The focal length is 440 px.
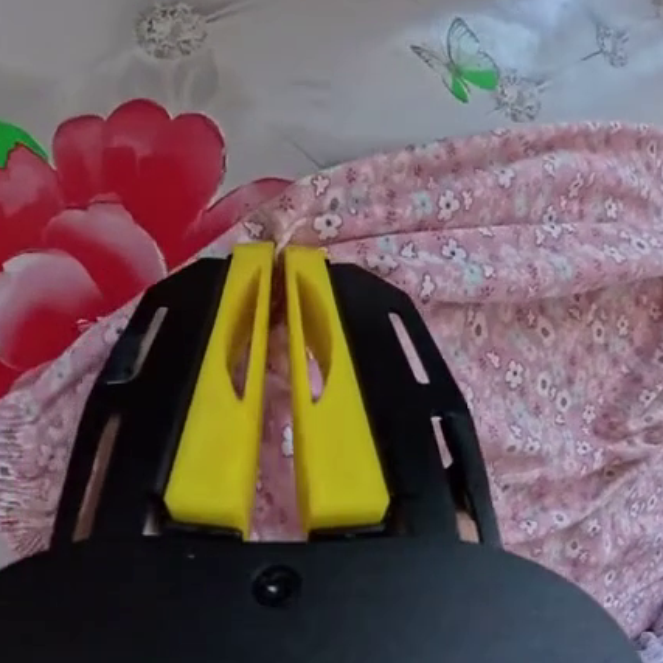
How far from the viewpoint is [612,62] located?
0.828 feet

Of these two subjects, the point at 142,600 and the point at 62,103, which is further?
the point at 62,103

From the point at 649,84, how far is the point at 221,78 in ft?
1.10

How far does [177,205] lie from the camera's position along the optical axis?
18.8 centimetres

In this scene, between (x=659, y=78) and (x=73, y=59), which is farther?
(x=659, y=78)

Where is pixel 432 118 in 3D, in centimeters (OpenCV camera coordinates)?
(5.7, -11.3, 21.6)

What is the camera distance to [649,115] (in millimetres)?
266

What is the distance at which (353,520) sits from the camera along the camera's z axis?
2.70 inches

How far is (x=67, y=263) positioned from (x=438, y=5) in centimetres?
25.4

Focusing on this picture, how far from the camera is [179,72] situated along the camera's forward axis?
0.18m

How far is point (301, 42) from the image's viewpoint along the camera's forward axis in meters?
0.19

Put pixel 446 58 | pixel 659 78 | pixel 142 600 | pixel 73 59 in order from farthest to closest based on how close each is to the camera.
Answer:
1. pixel 659 78
2. pixel 446 58
3. pixel 73 59
4. pixel 142 600

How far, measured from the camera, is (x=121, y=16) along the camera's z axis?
16.6cm

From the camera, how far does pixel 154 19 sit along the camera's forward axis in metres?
0.17

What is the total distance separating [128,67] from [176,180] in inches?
2.57

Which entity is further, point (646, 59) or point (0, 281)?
point (646, 59)

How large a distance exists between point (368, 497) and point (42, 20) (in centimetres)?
25.4

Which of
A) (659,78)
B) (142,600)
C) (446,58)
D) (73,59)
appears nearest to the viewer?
(142,600)

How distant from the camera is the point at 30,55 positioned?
15.7 cm

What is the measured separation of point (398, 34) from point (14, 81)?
0.21 meters

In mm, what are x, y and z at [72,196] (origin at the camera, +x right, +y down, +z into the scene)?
(-121, -60, 174)

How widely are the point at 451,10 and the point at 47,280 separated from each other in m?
0.27

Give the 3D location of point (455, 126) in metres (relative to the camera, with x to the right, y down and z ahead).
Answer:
(0.072, -0.110, 0.220)
